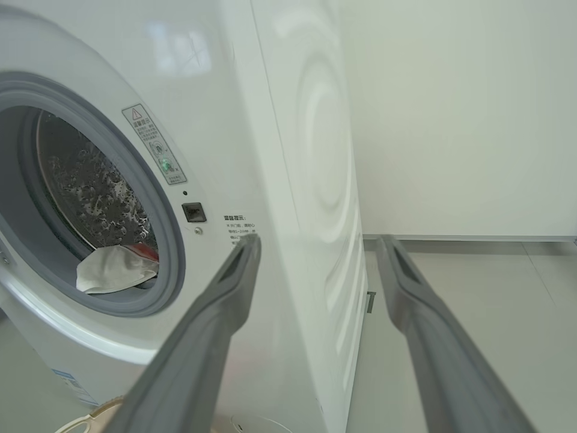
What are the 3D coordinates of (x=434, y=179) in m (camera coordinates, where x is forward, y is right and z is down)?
(0.806, 0.404, -0.104)

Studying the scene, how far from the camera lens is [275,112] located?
0.281 metres

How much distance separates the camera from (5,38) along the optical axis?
29.1 cm

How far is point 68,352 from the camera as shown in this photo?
0.527m

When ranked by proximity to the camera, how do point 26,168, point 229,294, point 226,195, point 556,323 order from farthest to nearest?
point 556,323, point 26,168, point 226,195, point 229,294

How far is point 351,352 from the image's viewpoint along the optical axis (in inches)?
22.10

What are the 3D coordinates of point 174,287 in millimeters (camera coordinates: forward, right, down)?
(375, -147, 90)

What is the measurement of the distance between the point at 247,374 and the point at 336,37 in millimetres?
583

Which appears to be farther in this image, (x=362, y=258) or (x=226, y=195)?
(x=362, y=258)

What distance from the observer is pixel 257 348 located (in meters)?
0.353

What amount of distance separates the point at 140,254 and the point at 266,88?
16.18 inches

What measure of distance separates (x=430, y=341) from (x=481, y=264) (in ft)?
3.128

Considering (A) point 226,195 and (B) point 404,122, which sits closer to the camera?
(A) point 226,195

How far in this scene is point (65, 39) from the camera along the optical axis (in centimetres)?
26.7

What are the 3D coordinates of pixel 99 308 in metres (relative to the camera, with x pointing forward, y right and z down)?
(0.458, -0.295, 0.144)

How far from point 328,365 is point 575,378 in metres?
0.501

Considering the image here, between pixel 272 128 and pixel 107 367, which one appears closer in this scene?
pixel 272 128

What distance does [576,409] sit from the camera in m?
0.436

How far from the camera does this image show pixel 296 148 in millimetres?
325

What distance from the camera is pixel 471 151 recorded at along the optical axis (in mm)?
749

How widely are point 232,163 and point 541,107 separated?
791 millimetres

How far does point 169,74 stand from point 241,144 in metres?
0.076

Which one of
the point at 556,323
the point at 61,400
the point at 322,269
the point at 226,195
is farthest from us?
the point at 61,400
